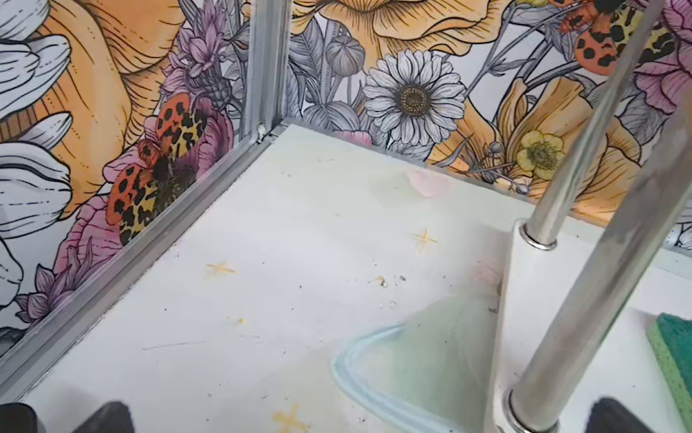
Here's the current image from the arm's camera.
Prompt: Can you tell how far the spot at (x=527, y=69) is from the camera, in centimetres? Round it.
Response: Its depth is about 51 cm.

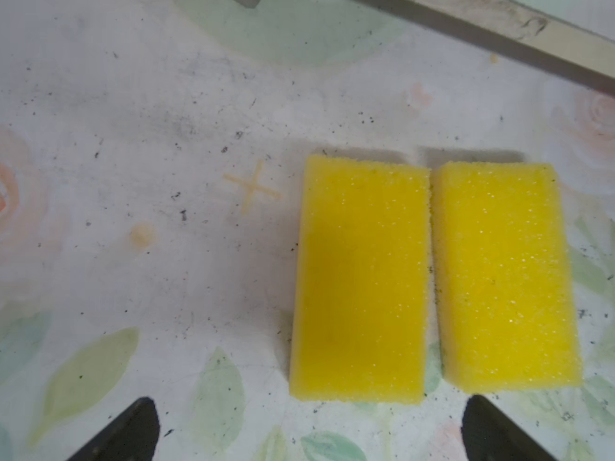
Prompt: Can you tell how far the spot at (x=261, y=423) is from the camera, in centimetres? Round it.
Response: Its depth is about 16 cm.

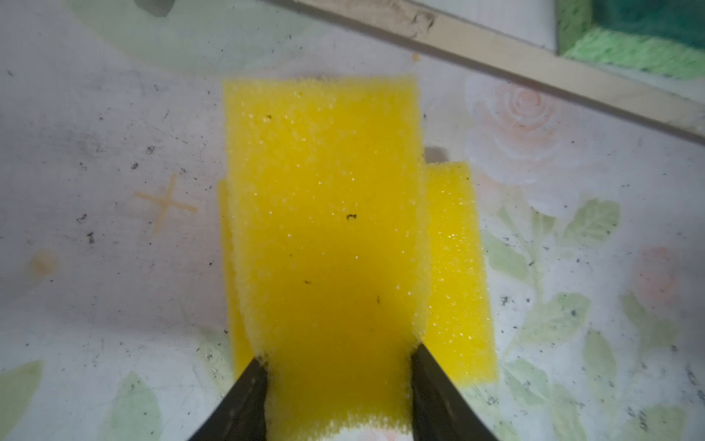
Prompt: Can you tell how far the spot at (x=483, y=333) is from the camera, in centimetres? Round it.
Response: Its depth is about 14 cm.

